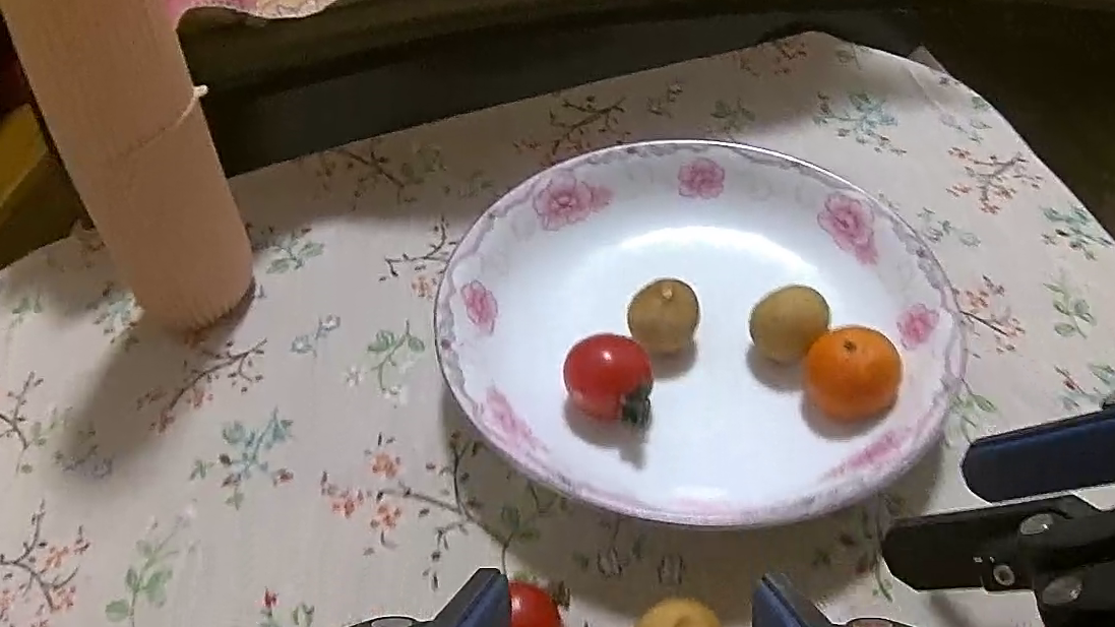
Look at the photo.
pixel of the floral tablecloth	<129, 460>
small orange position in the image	<853, 371>
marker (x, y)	Not visible
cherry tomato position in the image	<607, 376>
